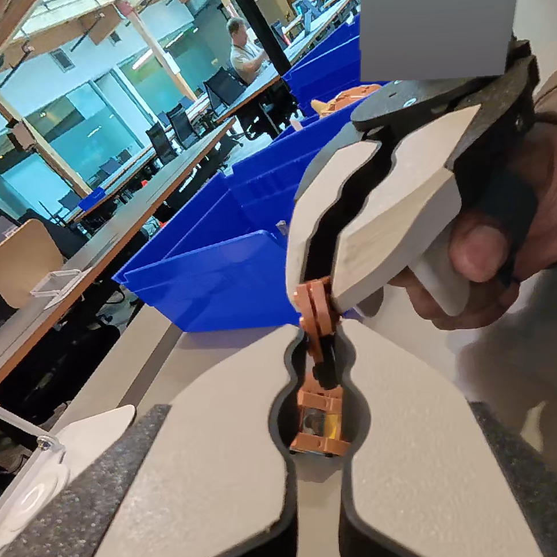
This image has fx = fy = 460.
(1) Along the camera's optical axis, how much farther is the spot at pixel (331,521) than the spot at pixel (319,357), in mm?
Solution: 92
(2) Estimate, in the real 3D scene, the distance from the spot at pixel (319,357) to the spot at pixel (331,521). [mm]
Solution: 144
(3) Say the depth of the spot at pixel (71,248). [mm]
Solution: 3574
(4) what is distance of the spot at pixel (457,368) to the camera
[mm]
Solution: 264
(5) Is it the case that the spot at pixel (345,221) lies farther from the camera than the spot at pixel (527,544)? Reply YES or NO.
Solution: YES
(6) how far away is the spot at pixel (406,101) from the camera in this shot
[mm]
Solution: 205
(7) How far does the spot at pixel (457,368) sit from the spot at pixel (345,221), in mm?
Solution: 141
